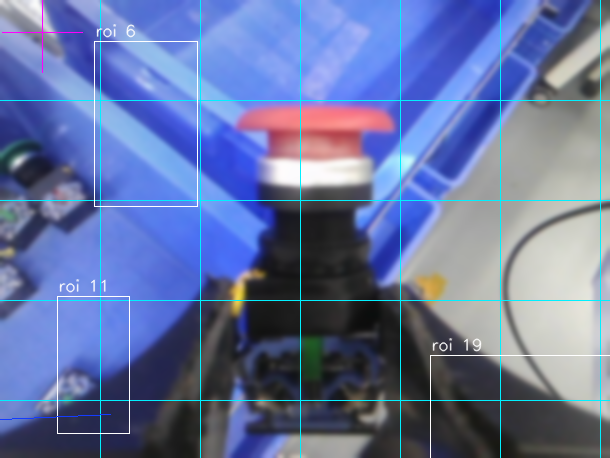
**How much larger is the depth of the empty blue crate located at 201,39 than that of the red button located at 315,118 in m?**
Approximately 0.404 meters.

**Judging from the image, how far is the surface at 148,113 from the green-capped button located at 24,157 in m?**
That's roughly 0.138 meters.

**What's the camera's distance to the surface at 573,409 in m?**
Estimated at 0.065 meters.

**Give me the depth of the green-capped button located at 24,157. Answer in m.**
The depth is 0.382 meters.

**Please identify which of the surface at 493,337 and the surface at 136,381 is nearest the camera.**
The surface at 136,381 is nearer the lens.

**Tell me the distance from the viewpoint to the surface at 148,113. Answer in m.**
Estimated at 0.319 meters.

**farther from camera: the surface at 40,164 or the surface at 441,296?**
Looks like the surface at 441,296.

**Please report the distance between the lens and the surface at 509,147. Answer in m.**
It's roughly 1.488 meters from the lens.

